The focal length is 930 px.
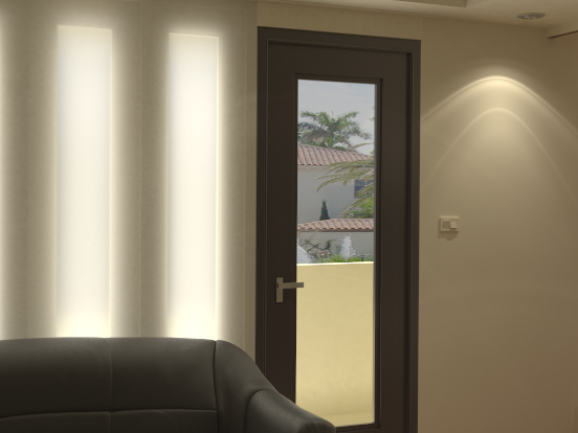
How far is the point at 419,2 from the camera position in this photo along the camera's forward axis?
4904mm

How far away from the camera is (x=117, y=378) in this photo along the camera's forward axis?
162 inches

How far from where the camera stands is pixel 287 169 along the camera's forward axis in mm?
4951

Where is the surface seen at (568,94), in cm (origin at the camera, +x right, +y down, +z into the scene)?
(170, -74, 573)

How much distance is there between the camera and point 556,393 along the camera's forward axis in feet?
18.8

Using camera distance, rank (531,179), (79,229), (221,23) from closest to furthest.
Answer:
(79,229) < (221,23) < (531,179)

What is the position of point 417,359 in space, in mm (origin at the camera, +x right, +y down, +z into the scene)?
(724, 808, 5296)

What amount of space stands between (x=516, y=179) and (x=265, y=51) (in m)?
1.76

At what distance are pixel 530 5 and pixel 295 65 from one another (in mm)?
1284

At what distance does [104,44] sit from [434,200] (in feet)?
6.77

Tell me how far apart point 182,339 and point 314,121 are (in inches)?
56.0

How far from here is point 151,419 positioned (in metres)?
4.14

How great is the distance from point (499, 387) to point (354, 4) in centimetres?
240

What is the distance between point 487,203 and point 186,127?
191cm

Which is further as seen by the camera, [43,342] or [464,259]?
[464,259]

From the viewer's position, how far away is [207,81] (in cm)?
470

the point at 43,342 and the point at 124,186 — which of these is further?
the point at 124,186

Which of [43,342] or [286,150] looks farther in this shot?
[286,150]

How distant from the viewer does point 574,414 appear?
19.0 ft

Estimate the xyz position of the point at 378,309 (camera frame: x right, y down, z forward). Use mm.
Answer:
(499, 518, 5228)

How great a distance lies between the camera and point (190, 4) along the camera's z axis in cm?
465

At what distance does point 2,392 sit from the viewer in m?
3.89

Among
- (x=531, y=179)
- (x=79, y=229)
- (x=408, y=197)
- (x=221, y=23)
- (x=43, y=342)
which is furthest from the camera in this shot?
(x=531, y=179)
